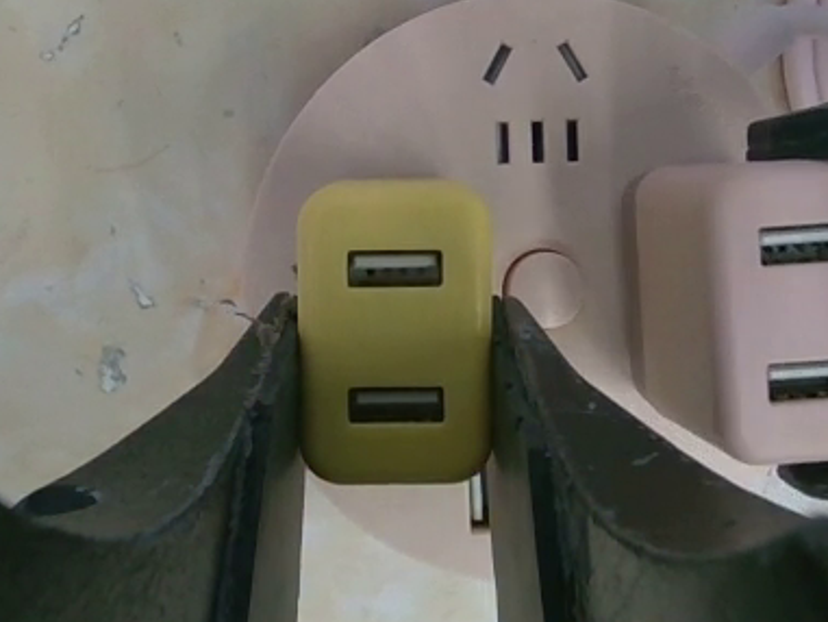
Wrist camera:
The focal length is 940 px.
When a scanner sweeps this picture from top to bottom, does it reach the round pink socket earlier than the yellow plug at (394, 329)?
[1] yes
[2] no
-> 1
Which direction, left or right, in the image should the round pink socket be carried to place it onto the yellow plug at (394, 329)?
[1] left
[2] right
-> 1
If columns are counted from the image's right edge, is the yellow plug at (394, 329)'s column number minus the pink plug at (768, 307)'s negative or positive?
[1] positive
[2] negative
-> 1
The gripper is over the round pink socket and must go to the pink plug at (768, 307). Which way across the image should it move, right or left?
[1] left
[2] right
-> 2
